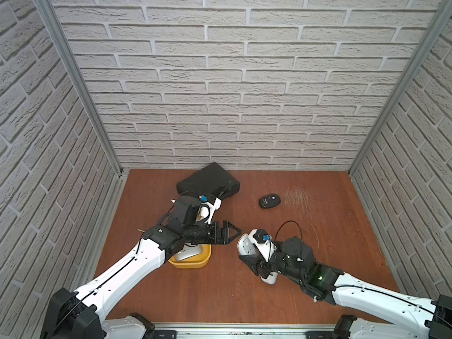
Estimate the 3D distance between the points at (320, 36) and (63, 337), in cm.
104.5
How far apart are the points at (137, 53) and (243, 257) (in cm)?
77.2
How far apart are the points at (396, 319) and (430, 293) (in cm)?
47.5
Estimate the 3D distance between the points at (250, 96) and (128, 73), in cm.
46.3
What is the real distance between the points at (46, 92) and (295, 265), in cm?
88.6
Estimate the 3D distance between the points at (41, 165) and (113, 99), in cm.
39.5
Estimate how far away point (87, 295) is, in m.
0.43
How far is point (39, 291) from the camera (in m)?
0.74
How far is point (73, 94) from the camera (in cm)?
89.6
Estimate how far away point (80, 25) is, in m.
0.78
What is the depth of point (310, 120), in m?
1.05
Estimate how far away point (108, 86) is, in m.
0.93
